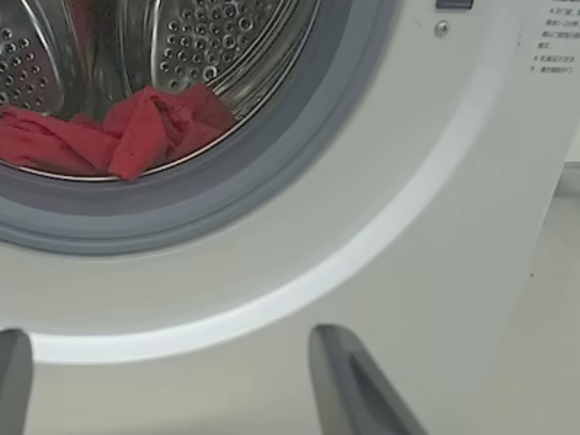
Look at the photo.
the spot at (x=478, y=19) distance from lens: 400 millimeters
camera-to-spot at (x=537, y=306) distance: 949 millimeters
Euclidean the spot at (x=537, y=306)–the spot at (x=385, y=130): 606 millimeters
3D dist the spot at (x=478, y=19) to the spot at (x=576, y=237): 799 millimeters
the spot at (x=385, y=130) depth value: 421 millimeters
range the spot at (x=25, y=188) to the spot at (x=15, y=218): 28 millimeters
